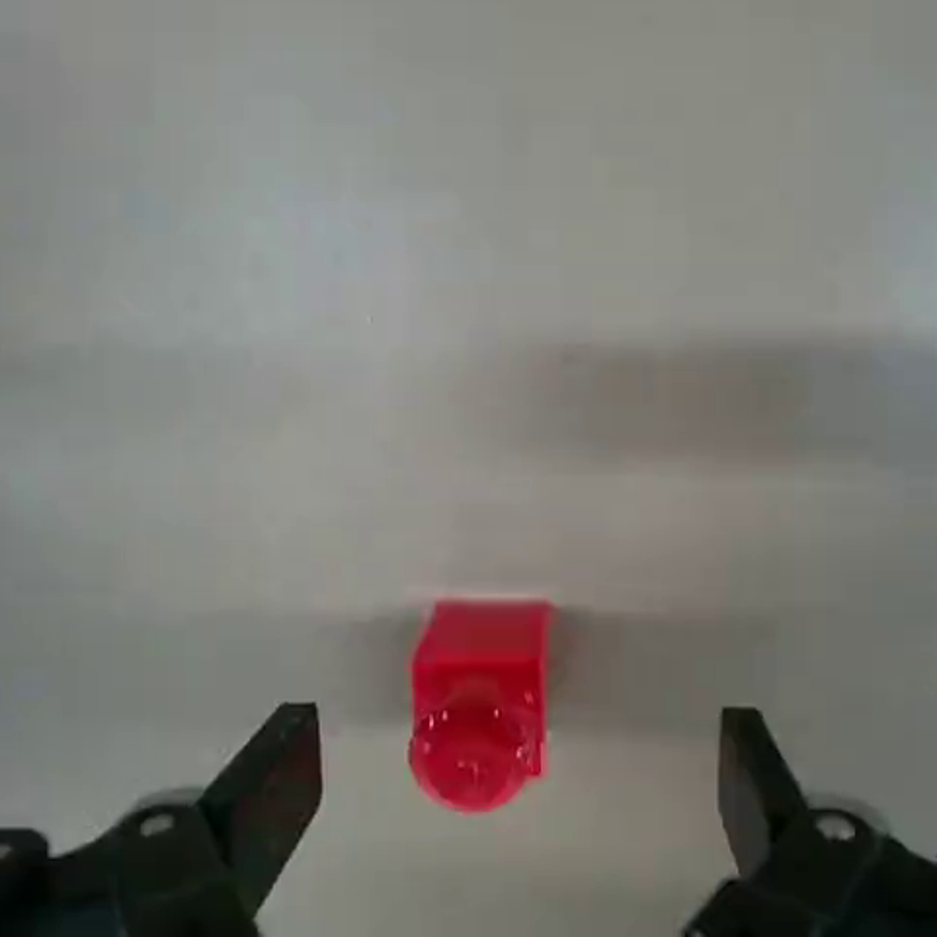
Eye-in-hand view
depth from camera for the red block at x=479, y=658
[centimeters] Its depth is about 16.9 centimeters.
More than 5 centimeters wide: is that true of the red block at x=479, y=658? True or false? False.
